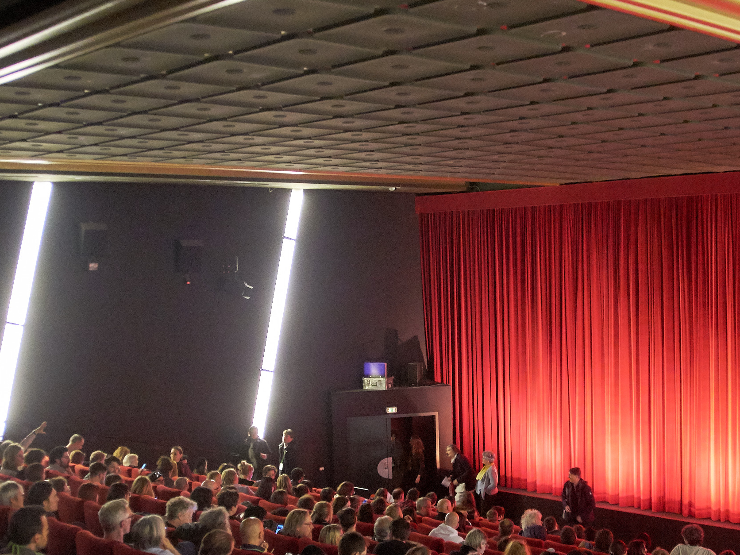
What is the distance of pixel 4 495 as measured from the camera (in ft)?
24.2

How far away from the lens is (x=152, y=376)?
50.0ft

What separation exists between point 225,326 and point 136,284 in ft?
5.10

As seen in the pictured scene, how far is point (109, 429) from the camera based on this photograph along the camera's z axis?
1485 cm

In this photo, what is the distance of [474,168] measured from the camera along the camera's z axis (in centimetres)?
1288

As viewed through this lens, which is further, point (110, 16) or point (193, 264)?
point (193, 264)

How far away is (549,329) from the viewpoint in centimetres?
1617

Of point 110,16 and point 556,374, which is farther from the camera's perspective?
point 556,374

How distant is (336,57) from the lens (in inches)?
258

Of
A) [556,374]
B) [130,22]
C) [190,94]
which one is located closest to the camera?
[130,22]

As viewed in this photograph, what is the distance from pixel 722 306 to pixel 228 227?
7.30 meters

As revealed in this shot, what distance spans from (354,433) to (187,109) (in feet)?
28.6

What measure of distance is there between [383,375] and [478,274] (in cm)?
230

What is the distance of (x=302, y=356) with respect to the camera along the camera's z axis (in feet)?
54.2

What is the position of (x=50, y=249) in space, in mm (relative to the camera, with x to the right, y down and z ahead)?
(-4368, -377, 14562)

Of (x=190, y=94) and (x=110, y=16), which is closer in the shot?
(x=110, y=16)

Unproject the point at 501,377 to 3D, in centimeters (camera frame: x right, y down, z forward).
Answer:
(216, 165, 1686)

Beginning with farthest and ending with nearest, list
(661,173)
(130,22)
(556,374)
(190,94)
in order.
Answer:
(556,374) > (661,173) > (190,94) > (130,22)

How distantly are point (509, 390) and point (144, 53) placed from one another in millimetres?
11387

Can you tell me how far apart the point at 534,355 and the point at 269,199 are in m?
4.84

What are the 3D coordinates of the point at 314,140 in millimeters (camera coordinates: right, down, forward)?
(-542, -1360, 10468)

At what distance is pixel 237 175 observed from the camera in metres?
14.6

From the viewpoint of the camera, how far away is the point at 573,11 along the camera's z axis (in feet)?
17.9
